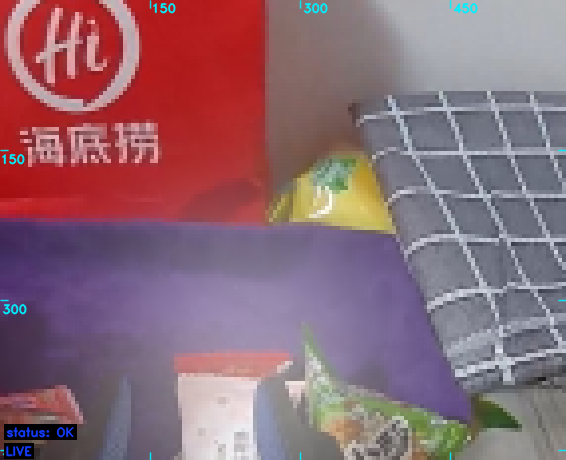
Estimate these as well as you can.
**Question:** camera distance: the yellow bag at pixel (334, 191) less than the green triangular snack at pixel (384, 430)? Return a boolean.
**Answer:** False

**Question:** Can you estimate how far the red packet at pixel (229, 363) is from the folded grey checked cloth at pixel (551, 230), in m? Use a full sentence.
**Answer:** In the real scene, the folded grey checked cloth at pixel (551, 230) and the red packet at pixel (229, 363) are separated by 0.241 m, point to point.

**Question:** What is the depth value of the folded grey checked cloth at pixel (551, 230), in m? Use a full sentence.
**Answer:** The estimated depth of the folded grey checked cloth at pixel (551, 230) from the camera is 0.312 m.

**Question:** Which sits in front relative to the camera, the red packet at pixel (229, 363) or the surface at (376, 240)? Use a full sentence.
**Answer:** Between the red packet at pixel (229, 363) and the surface at (376, 240), the one closer to the camera is the red packet at pixel (229, 363).

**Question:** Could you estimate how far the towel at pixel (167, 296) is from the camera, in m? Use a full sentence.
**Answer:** From the viewpoint of this photo, the towel at pixel (167, 296) is 0.299 m away.

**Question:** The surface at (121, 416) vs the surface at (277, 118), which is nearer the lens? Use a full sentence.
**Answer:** When the surface at (121, 416) and the surface at (277, 118) are compared by distance to the camera, the closer is the surface at (121, 416).

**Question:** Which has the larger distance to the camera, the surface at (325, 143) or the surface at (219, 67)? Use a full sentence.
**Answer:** Comparing the surface at (219, 67) and the surface at (325, 143), the more distant object is the surface at (325, 143).

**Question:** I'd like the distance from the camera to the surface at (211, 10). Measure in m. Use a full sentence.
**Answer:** In this image, the depth of the surface at (211, 10) is roughly 0.250 m.

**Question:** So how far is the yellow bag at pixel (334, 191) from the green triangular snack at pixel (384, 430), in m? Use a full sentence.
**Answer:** Going straight from the yellow bag at pixel (334, 191) to the green triangular snack at pixel (384, 430) covers 0.190 m.

